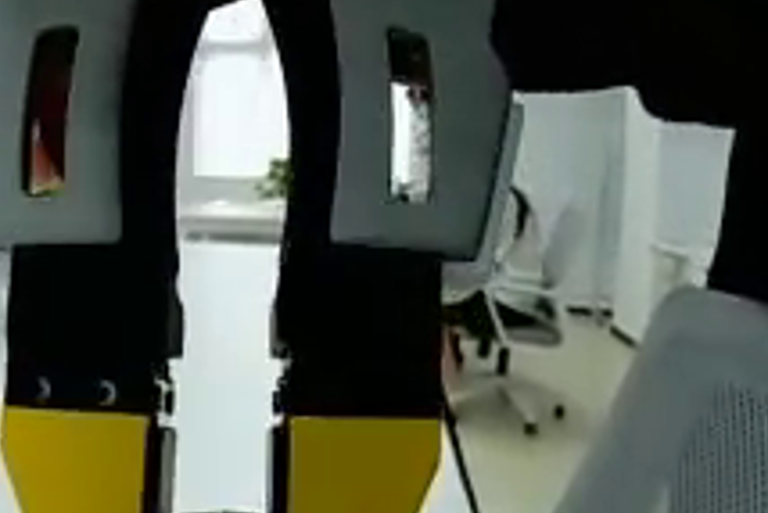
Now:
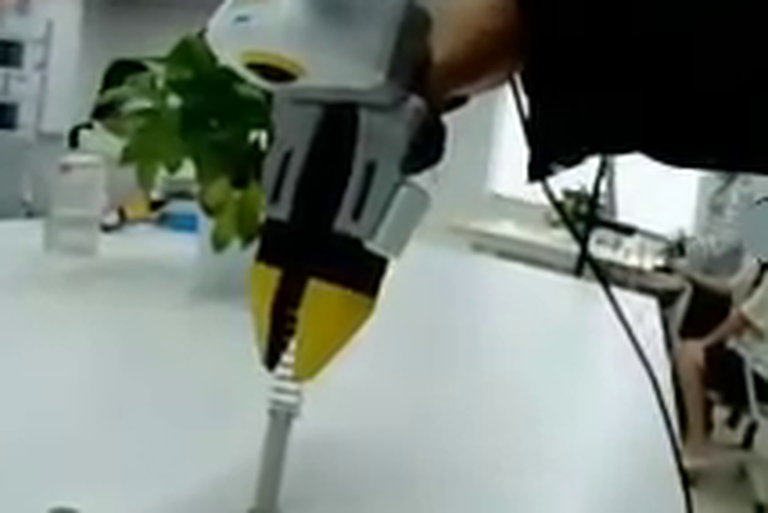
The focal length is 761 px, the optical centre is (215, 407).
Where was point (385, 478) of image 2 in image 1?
out of view
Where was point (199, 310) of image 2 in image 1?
out of view
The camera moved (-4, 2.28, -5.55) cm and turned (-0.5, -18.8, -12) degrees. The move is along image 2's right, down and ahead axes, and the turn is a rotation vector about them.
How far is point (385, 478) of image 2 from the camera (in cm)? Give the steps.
Match in image 1: out of view, so can't triangulate
Depth ≈ 44.6 cm
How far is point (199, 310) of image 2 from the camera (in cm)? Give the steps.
Match in image 1: out of view, so can't triangulate
Depth ≈ 83.0 cm
